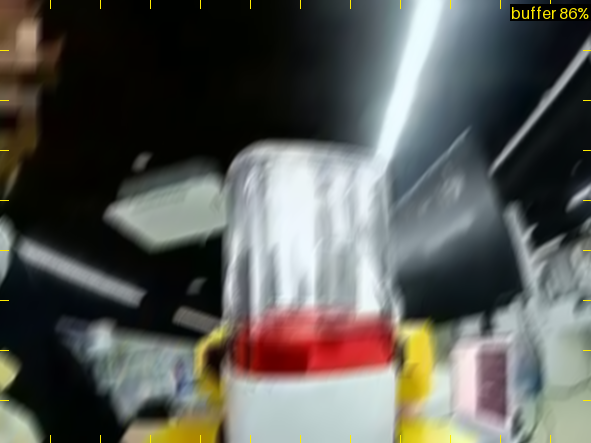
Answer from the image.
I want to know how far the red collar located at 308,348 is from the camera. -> Approx. 0.07 m.
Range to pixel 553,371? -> Approx. 2.74 m.
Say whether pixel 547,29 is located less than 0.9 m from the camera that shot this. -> No.
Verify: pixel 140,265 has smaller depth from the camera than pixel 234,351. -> No.
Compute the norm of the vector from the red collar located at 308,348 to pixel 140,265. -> Approx. 4.46 m.
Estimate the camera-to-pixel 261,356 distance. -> Approx. 0.07 m.
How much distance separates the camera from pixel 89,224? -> Approx. 3.04 m.
